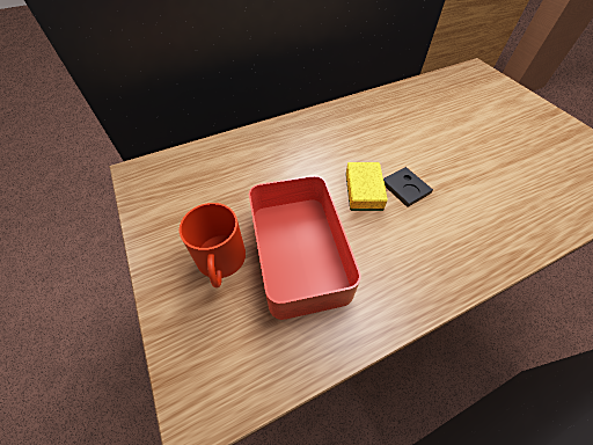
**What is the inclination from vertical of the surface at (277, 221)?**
around 90 degrees

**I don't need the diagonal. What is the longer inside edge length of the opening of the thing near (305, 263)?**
around 21.9 cm

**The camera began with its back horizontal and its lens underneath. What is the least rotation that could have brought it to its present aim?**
around 35 degrees

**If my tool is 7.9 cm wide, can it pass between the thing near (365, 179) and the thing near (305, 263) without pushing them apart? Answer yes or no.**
no

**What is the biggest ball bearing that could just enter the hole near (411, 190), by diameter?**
around 3.4 cm

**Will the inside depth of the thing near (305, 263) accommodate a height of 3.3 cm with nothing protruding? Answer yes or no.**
yes

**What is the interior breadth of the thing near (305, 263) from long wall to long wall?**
around 13.4 cm

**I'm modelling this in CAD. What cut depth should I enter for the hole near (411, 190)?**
around 0.4 cm

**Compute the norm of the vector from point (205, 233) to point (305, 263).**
around 18.2 cm

